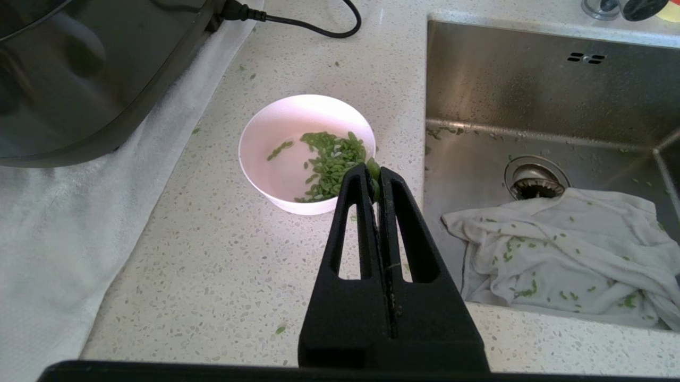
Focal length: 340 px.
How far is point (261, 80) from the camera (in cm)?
39.6
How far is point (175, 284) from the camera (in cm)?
27.7
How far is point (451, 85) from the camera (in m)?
0.56
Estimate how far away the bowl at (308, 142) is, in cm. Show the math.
Actual size ≈ 11.5 cm
Endpoints: (267, 198), (339, 100)
Apparent size = √((339 - 267)² + (198 - 100)²) = 122 px
Distance from the camera = focal length × actual size / apparent size = 340 × 11.5 / 122 = 32.0 cm
